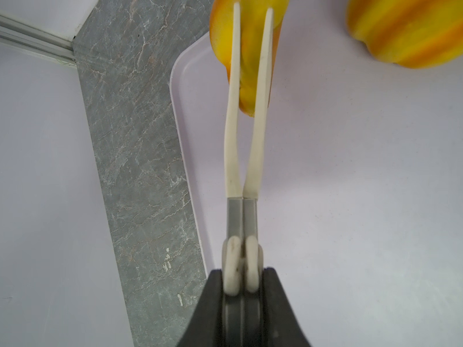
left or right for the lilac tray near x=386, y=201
right

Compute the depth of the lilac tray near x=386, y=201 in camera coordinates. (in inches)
5.7

